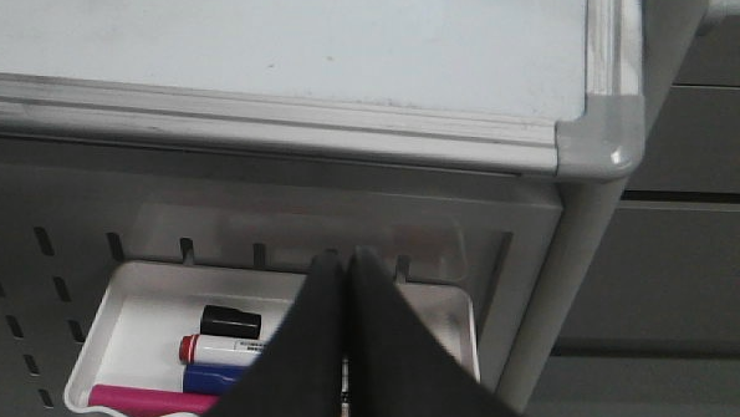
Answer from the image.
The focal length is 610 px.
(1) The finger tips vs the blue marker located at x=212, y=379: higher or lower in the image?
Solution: higher
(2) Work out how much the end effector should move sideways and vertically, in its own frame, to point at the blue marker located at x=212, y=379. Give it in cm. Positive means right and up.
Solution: -6.7, -15.4
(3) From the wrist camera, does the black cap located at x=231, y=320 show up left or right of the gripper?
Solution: left
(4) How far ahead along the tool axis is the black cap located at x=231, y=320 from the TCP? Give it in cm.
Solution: 18.0
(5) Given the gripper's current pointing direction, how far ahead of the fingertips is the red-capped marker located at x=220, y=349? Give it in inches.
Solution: 6.5
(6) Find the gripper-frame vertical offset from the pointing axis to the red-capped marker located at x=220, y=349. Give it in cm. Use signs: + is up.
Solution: -14.9
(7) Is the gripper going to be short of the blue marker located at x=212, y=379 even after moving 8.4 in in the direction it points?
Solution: no
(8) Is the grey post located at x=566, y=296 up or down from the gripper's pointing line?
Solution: down
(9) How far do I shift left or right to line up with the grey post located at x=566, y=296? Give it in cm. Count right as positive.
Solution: 11.7
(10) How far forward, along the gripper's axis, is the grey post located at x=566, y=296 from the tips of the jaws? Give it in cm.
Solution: 17.1
